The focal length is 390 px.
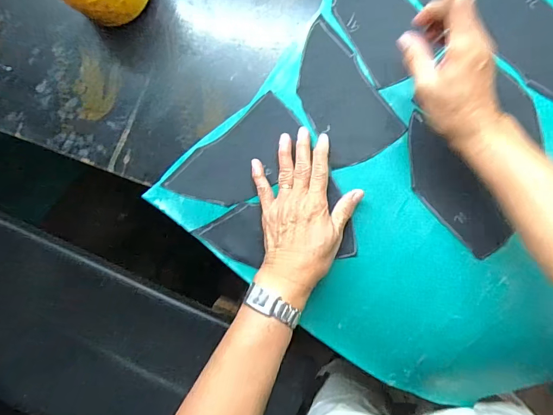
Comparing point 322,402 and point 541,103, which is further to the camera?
point 322,402

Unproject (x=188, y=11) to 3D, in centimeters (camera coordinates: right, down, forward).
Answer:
(-10.6, -24.1, 46.4)

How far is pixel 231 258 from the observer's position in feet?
1.53

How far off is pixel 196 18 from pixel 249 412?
0.43 meters

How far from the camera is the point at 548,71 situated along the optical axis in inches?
16.04

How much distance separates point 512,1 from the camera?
0.41 metres

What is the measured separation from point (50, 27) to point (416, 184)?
1.563ft

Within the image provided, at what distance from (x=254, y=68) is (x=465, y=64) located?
9.57 inches

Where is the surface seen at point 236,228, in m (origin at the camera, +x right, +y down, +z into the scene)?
(-0.045, 0.022, 0.461)

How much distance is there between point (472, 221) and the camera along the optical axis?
0.42 metres

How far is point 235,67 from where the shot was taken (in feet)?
1.50

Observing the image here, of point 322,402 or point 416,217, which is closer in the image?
point 416,217

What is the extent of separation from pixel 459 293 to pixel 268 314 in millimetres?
218

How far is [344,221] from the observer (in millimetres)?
420

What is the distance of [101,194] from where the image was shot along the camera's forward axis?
1248 mm

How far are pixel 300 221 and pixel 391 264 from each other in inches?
4.83

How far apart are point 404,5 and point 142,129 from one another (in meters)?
0.35

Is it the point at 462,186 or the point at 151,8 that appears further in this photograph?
the point at 151,8

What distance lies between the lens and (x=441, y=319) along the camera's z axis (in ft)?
1.45

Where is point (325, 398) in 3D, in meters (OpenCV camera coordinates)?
(0.082, 0.303, 0.656)

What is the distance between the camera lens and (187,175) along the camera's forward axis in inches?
18.29
